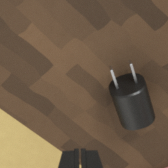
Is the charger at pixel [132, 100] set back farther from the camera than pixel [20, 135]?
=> No
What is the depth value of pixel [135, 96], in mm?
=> 194 millimeters
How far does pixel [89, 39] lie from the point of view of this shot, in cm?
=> 19.9 centimeters
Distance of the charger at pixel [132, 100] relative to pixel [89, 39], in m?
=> 0.047 meters
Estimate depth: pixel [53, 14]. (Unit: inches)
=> 7.4 inches
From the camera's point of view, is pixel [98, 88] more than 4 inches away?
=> Yes
